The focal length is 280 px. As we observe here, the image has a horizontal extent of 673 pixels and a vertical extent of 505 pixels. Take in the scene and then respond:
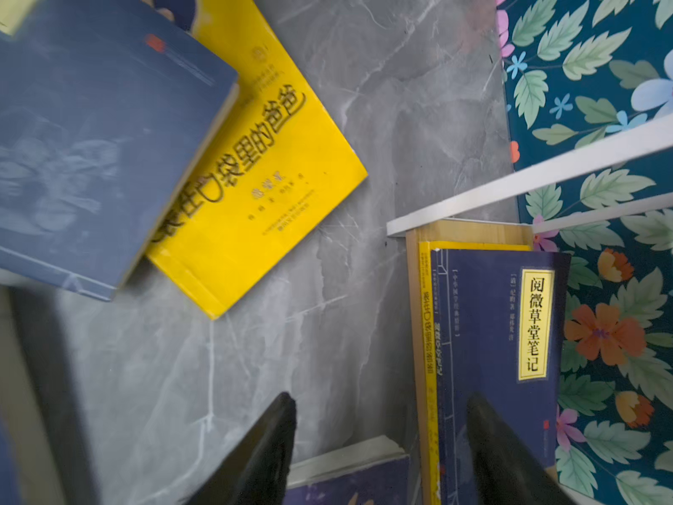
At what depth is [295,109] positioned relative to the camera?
20.5 centimetres

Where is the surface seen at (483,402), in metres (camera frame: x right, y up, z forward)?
(0.044, -0.042, 0.080)

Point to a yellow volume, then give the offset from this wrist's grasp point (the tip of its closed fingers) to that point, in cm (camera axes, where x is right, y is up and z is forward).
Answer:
(427, 327), offset (6.0, -0.7, 12.3)

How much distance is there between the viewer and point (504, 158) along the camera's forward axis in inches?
14.48

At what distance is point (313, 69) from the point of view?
0.789 feet

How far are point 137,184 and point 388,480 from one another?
23.5 centimetres

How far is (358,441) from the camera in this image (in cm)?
23.1

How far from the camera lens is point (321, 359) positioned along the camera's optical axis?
22.3 cm

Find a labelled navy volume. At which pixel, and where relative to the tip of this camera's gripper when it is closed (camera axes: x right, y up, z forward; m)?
[496,333], offset (0.115, -0.013, 0.118)

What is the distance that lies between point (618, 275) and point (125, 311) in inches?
18.70

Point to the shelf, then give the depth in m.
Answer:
[458, 228], 0.255 m

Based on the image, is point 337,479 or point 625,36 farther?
point 625,36

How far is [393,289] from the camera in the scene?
0.260 m

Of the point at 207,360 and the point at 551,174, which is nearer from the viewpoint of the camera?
the point at 551,174

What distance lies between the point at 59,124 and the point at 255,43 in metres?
0.115

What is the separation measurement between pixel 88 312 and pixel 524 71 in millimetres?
552

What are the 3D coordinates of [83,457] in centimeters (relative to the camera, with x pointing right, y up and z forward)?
(-12.2, -9.4, 16.3)

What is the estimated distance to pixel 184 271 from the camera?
175mm

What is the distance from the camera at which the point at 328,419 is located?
0.727 ft

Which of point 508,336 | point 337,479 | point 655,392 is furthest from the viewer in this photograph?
point 655,392
